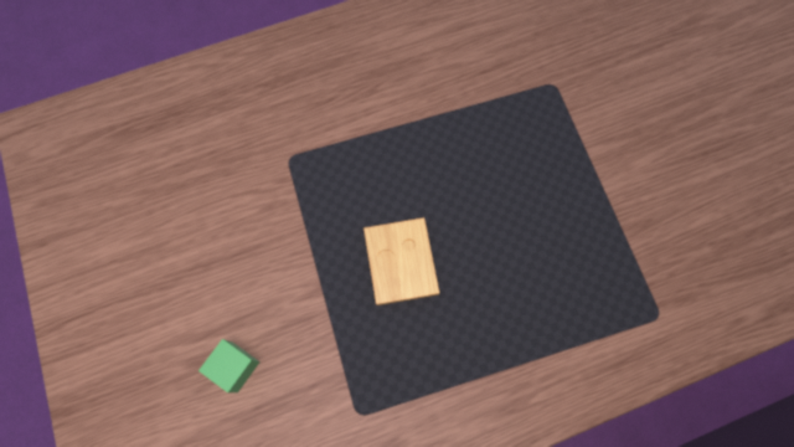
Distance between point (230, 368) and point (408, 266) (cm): 26.2 cm
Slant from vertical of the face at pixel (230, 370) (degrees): 90 degrees
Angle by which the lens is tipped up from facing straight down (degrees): 18 degrees
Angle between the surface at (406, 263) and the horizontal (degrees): 0 degrees
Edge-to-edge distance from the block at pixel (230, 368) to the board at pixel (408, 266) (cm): 17.0 cm
